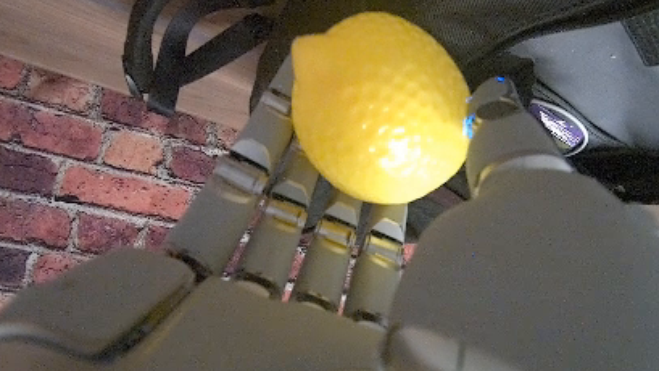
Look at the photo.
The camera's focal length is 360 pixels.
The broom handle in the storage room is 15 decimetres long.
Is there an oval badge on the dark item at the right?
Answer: Yes, there is.
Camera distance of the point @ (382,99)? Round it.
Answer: Roughly 4 inches.
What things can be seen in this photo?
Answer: Robot hand, lemon, black bag, brick-patterned surface
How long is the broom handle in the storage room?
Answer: The broom handle is 15 decimetres long.
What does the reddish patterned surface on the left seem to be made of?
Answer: It seems to be made of bricks, or something printed to look like them.
